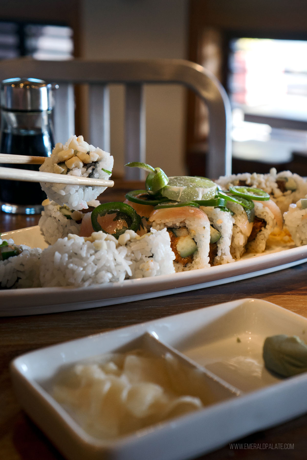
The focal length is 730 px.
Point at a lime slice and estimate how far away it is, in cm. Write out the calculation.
Pixel: (189, 188)
Edges: (162, 189), (216, 188)
Size in pixels = √((216 - 162)² + (189 - 188)²) = 54 px
Actual size ≈ 3.5 cm
Depth = focal length × actual size / size in pixels = 730 × 3.5 / 54 = 47.3 cm
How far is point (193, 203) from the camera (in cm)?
46.0
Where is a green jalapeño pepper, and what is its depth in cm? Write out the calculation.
Pixel: (119, 214)
Edges: (91, 214), (141, 220)
Size in pixels = √((141 - 91)² + (220 - 214)²) = 50 px
Actual size ≈ 3.1 cm
Depth = focal length × actual size / size in pixels = 730 × 3.1 / 50 = 45.3 cm
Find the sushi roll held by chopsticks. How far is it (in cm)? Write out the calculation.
Pixel: (76, 167)
Edges: (58, 204), (91, 146)
Size in pixels = √((91 - 58)² + (204 - 146)²) = 67 px
Actual size ≈ 4.1 cm
Depth = focal length × actual size / size in pixels = 730 × 4.1 / 67 = 44.7 cm
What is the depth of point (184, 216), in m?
0.452
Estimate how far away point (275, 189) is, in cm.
55.4
